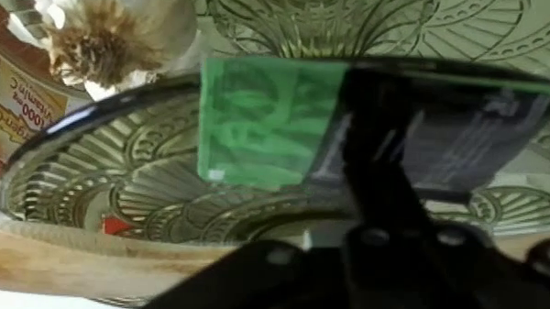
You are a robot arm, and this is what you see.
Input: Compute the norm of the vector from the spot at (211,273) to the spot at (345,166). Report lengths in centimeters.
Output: 5.9 centimeters.
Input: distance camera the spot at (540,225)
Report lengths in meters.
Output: 0.209 meters.
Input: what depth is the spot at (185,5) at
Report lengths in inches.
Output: 8.6 inches.
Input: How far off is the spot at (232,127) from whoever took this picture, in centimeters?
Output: 15.2 centimeters.
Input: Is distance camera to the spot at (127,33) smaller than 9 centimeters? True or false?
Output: False.
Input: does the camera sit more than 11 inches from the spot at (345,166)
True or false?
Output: False.
